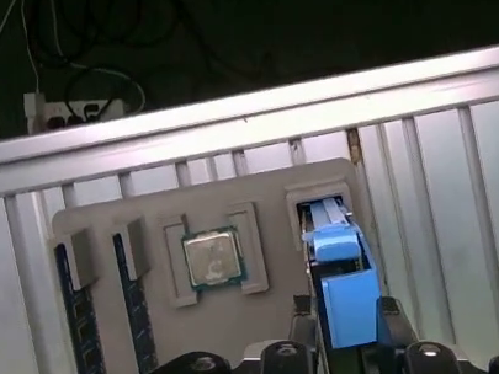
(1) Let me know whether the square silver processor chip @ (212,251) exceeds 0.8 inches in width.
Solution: Yes
